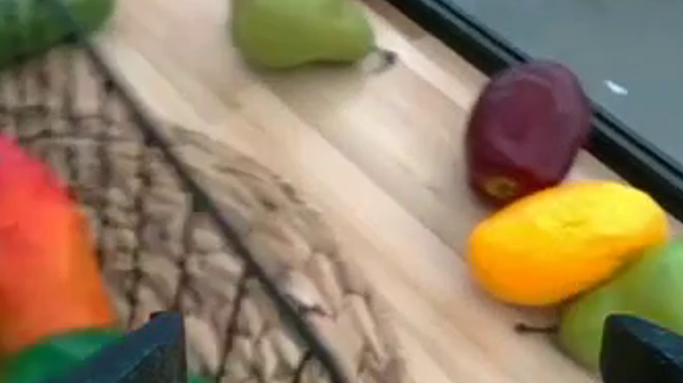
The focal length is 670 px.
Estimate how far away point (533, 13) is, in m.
1.963
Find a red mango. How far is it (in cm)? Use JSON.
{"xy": [25, 293], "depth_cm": 22.8}
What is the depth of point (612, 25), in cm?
198.0
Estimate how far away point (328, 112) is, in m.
0.418
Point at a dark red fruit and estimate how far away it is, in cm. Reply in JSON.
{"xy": [527, 124], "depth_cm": 35.5}
